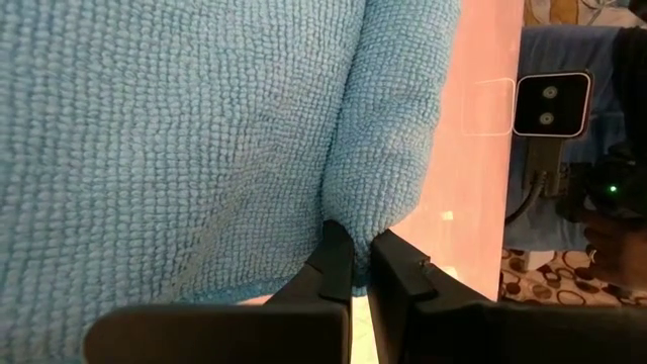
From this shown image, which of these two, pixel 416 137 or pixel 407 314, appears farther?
pixel 416 137

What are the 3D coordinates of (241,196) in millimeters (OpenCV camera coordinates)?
(-23, 3, 87)

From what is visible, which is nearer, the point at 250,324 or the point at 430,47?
the point at 250,324

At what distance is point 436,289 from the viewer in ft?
0.207

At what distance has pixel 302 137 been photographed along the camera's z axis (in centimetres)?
10.1

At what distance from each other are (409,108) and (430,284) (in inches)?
2.36

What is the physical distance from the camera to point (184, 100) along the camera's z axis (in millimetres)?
72

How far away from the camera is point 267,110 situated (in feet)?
0.290

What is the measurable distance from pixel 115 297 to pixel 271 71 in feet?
0.211

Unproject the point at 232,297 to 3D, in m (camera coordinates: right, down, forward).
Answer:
(-0.027, 0.032, 0.093)

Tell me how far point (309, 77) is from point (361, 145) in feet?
0.084

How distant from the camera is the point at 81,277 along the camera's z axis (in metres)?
0.062

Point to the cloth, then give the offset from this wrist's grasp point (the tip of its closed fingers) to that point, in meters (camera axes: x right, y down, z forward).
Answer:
[202,131], offset (-0.038, -0.031, -0.035)

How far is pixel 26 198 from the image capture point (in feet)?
0.181

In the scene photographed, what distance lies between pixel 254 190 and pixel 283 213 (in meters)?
0.014

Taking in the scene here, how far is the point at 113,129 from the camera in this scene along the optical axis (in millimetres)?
63

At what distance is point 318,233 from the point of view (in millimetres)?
112

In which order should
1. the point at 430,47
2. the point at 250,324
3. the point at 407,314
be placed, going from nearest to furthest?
the point at 250,324
the point at 407,314
the point at 430,47
